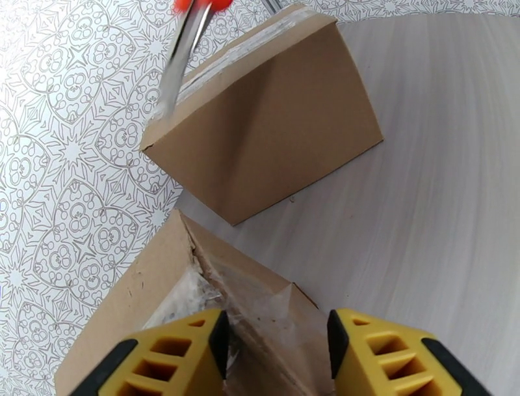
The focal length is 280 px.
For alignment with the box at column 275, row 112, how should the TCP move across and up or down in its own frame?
left: 0.002m; up: 0.032m

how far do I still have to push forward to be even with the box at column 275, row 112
approximately 0.200m

